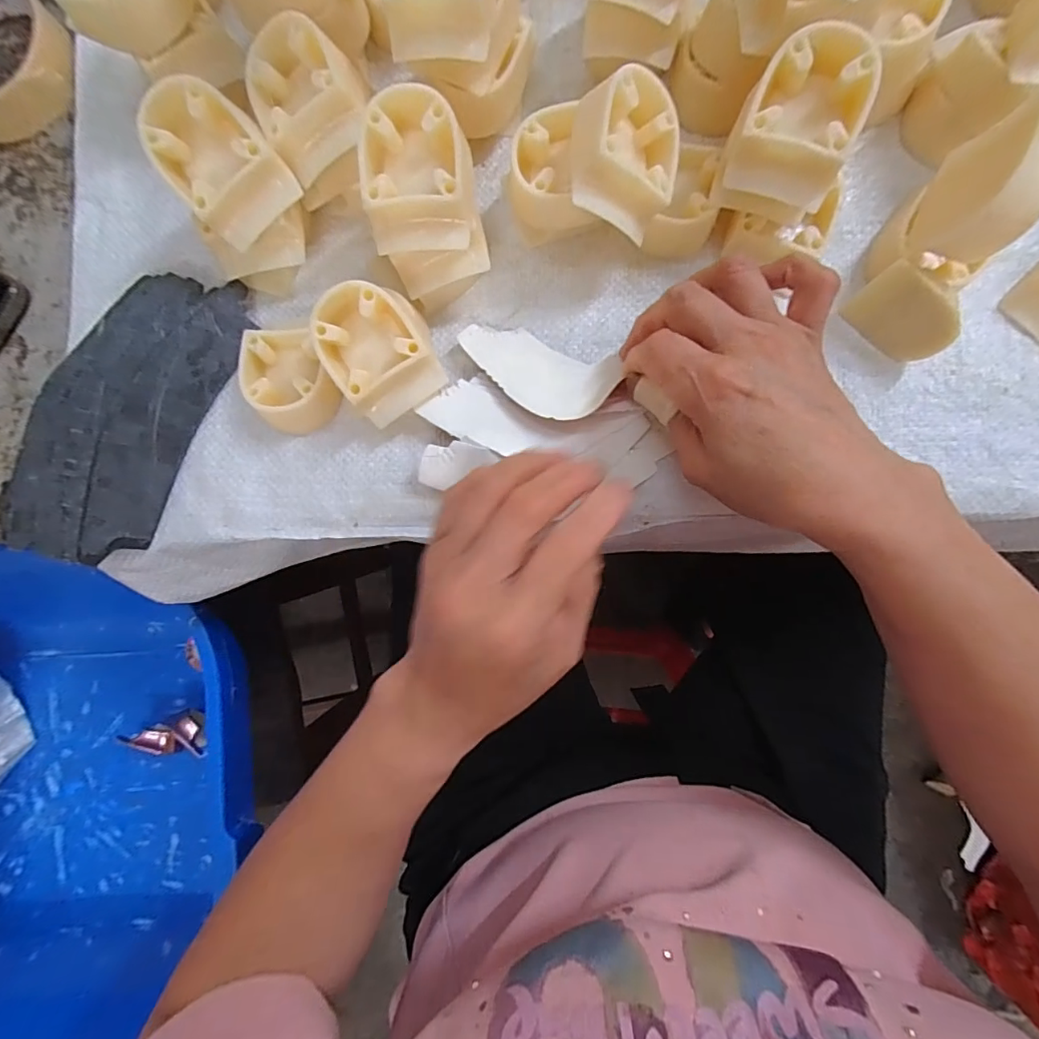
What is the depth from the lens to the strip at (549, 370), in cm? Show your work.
Edges: (457, 338), (621, 382)
Physical size across the view ≈ 8.8 cm
Size in pixels = √((621 - 457)² + (382 - 338)²) = 170 px
Focal length ≈ 500 px
Distance = focal length × physical size / size in pixels = 500 × 8.8 / 170 = 25.9 cm
